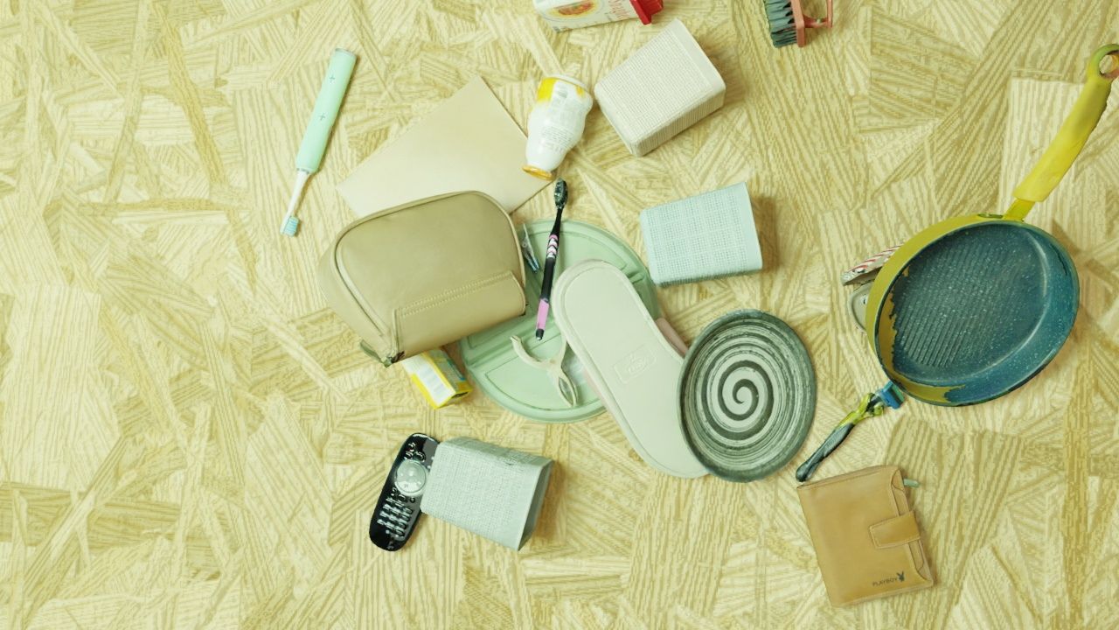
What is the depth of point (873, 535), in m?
0.822
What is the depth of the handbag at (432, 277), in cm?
80.9
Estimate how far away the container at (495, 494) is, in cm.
85.6
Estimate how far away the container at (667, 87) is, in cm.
85.0
